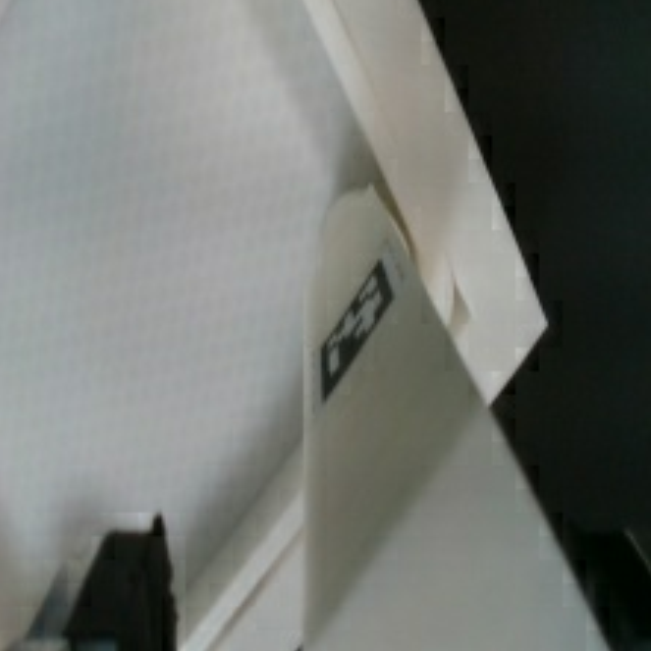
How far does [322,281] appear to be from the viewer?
153 mm

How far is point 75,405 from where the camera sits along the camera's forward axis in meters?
0.19

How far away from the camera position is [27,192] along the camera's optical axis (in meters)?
0.18

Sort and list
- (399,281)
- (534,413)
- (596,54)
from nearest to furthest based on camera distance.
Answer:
(399,281), (596,54), (534,413)

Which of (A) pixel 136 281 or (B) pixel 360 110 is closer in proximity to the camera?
(B) pixel 360 110

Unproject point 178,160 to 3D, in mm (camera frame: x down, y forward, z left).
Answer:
(-35, 178, 56)

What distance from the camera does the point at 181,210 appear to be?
18.1cm

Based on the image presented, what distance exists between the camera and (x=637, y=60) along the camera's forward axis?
178mm

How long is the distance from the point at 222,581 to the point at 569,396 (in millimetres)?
153

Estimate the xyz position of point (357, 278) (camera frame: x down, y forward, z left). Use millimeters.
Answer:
(-7, 125, -9)

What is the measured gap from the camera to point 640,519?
0.696 ft

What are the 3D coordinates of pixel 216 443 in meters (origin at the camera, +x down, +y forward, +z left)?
(0.028, 0.196, 0.046)

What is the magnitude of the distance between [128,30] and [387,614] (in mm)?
158

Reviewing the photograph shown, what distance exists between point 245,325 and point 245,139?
4.1 cm

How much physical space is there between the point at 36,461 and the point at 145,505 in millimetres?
45

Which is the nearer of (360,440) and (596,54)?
(360,440)

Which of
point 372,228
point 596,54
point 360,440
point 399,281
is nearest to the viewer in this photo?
point 360,440

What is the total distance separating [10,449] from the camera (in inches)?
7.64

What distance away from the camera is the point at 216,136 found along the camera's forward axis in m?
0.18

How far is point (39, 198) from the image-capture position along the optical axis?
179 millimetres

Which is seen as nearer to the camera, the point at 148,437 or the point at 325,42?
the point at 325,42

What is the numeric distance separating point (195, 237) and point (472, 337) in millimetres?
107

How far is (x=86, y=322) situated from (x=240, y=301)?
6.1cm
